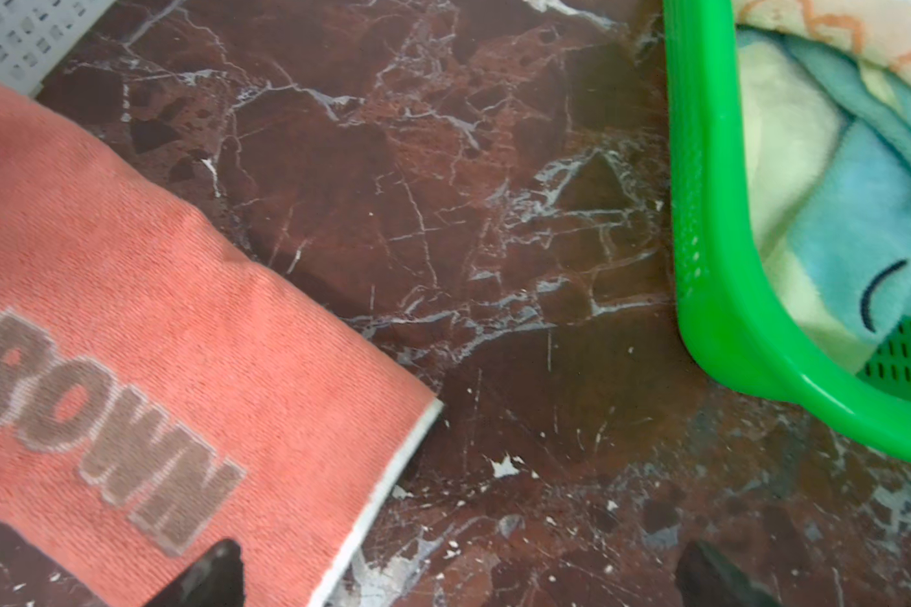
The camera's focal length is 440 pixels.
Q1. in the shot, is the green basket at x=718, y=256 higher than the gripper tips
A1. yes

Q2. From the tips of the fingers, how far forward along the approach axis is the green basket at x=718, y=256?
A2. ~2.7 in

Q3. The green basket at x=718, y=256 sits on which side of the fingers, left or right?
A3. right

